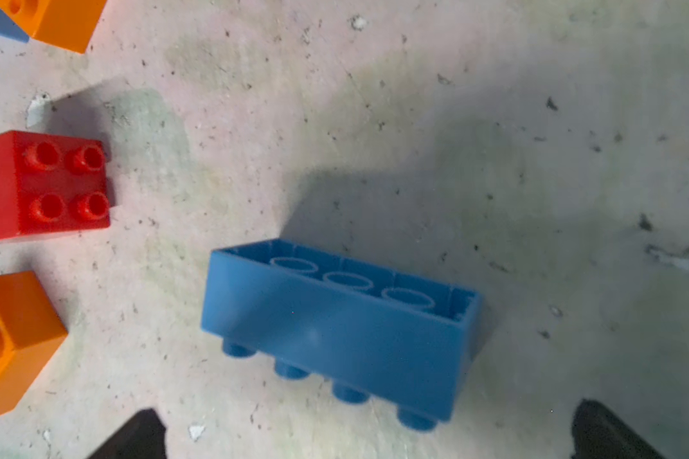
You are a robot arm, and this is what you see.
What's the remaining forward stroke to the blue lego at pixel (x=336, y=331) (centimetres)? Return JSON.
=> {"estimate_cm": 0.9}
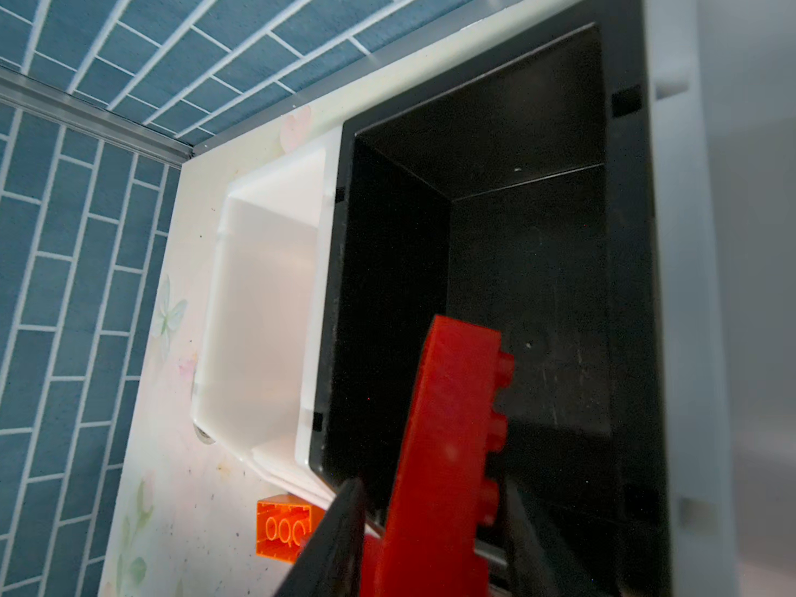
What's the remaining forward stroke to the black bin at pixel (x=517, y=114) (centimetres)? Return JSON.
=> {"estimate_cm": 9.3}
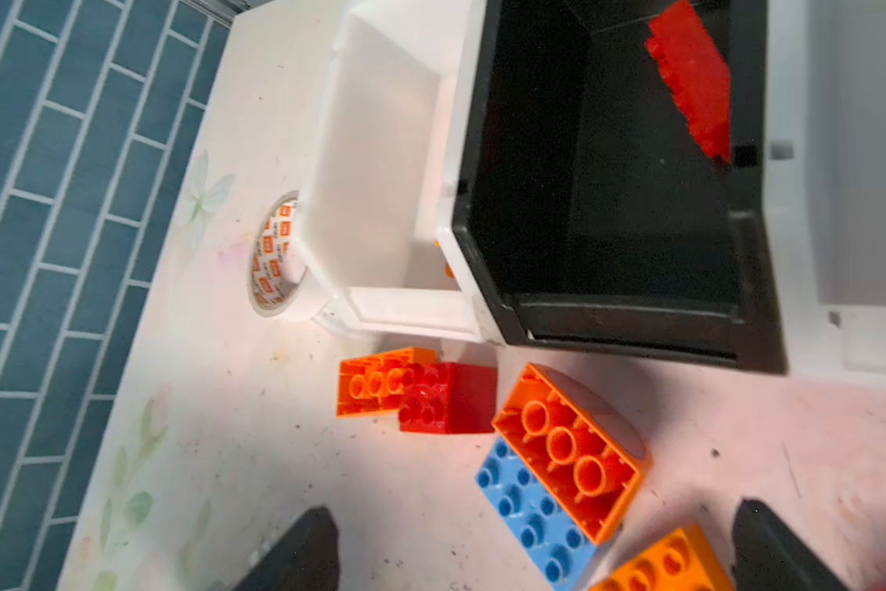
What's the remaining forward stroke to the black container at pixel (x=751, y=225) (centimetres)? Return JSON.
=> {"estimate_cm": 7.7}
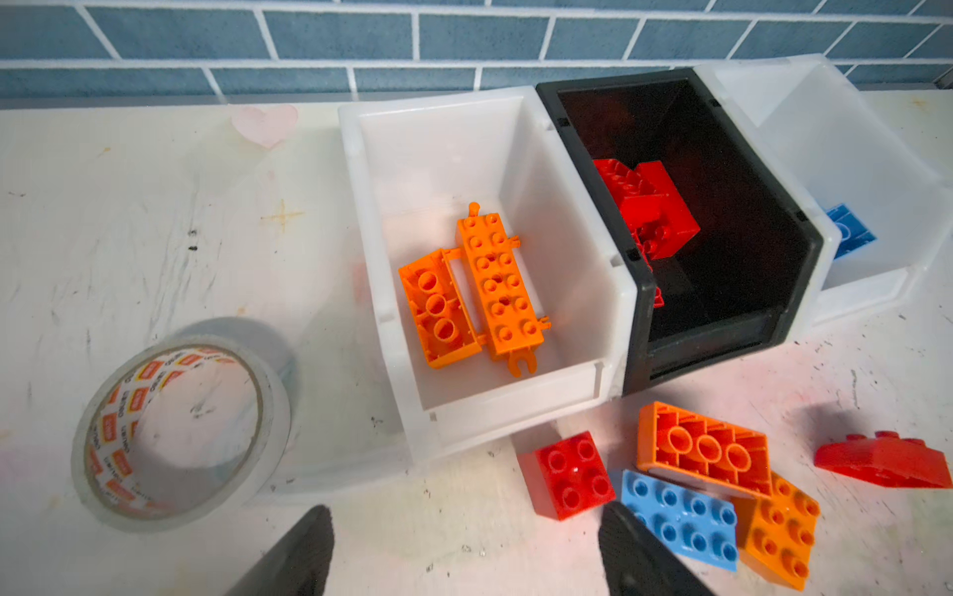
What's the remaining forward stroke to the red four-stud brick at pixel (x=570, y=474) (centimetres)? Return JSON.
=> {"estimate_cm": 5.2}
